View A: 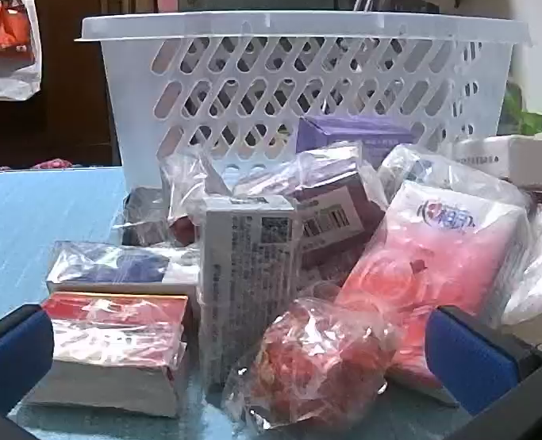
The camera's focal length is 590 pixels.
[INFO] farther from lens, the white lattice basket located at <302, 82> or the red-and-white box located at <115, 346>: white lattice basket
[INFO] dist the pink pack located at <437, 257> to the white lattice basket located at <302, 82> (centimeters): 16.0
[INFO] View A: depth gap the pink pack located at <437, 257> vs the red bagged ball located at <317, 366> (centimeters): 3.1
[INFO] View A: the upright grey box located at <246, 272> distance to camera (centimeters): 19.8
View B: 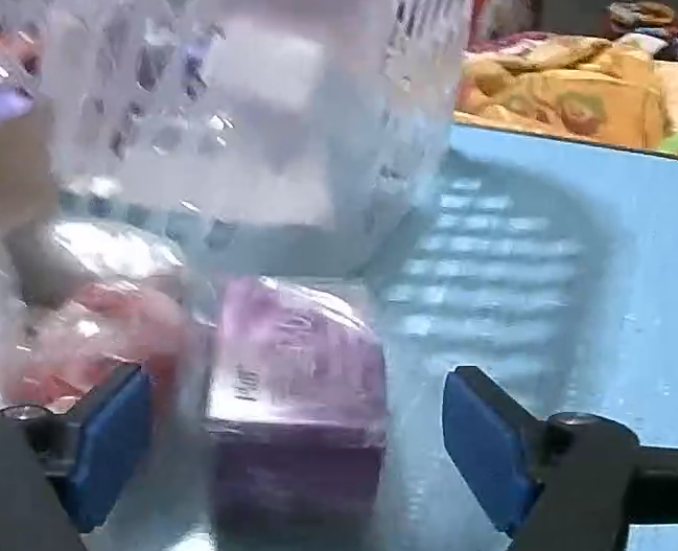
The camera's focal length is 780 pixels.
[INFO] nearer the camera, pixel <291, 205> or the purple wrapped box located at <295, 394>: purple wrapped box located at <295, 394>
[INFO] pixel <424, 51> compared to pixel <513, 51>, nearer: pixel <424, 51>
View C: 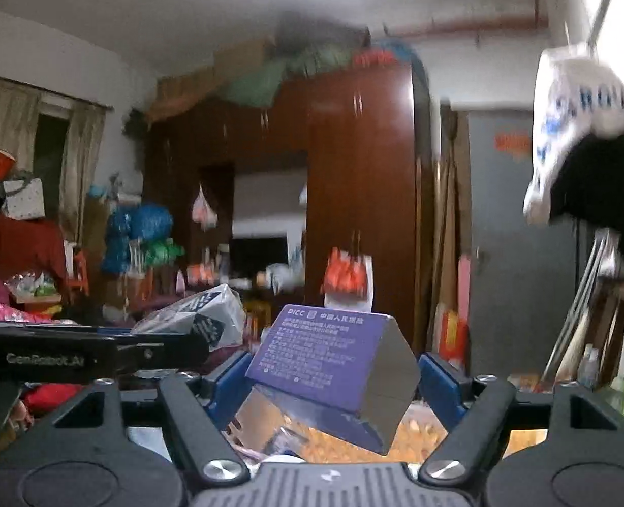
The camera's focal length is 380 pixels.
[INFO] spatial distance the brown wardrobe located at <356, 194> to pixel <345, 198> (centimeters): 8.6
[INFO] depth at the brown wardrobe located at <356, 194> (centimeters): 247.0
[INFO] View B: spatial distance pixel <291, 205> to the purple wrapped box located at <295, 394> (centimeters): 10.8
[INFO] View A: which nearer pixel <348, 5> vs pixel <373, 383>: pixel <373, 383>
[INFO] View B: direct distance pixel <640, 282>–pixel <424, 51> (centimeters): 10.5
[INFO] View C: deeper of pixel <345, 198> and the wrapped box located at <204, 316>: pixel <345, 198>
